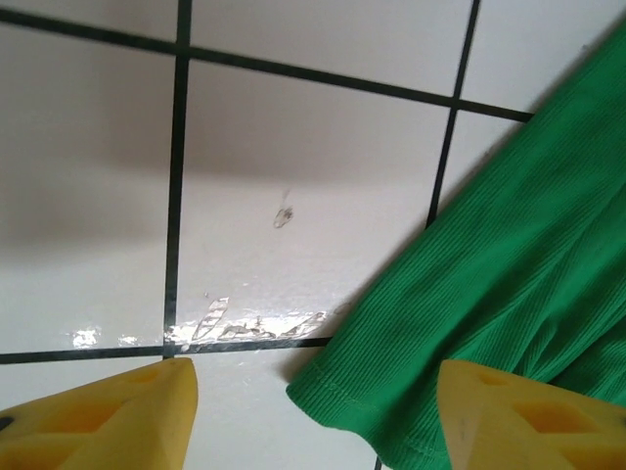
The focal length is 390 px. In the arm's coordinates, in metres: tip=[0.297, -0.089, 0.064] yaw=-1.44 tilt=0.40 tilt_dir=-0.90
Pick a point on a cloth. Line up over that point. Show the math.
Cloth: pixel (509, 255)
Spot straight below the gripper: (264, 292)
Gap right in the image ≈ 0.109 m
Gap up in the image ≈ 0.005 m
Image right, in the arm's axes = (cos(yaw), sin(yaw)) = (cos(-1.44), sin(-1.44)) = (0.130, -0.991)
Image up, in the arm's axes = (-sin(yaw), cos(yaw)) = (0.991, 0.130)
Move = gap right × image right + gap up × image up = 0.109 × (0.130, -0.991) + 0.005 × (0.991, 0.130) = (0.019, -0.107) m
Target = tip + move = (0.297, -0.089) + (0.019, -0.107) = (0.316, -0.196) m
Length of the move = √(0.019² + (-0.107)²) = 0.109 m
Lined up already (within 0.02 m)? 0.109 ≥ 0.02, so no
